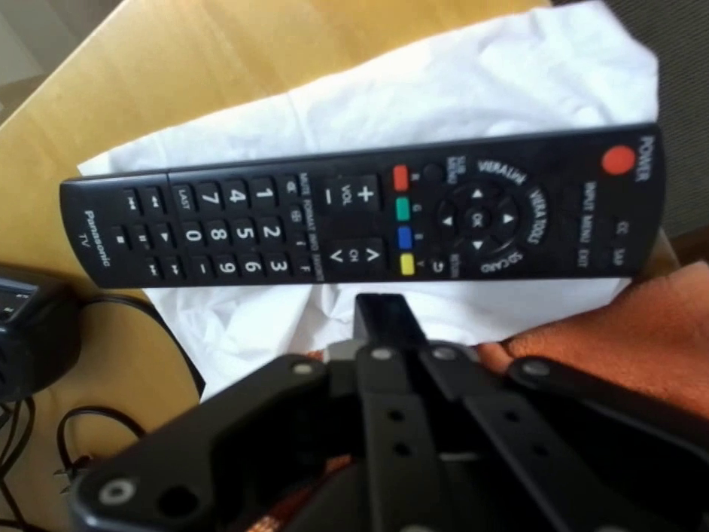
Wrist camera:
### Find the real distance, not the image one, between the crumpled white sheet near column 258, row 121 and the black remote near column 348, row 221. Measure in meters.
roughly 0.051 metres

### Depth reading at the crumpled white sheet (meters)?
roughly 0.206 metres

### Figure out the length of the black remote. Measure in meters.
roughly 0.216 metres

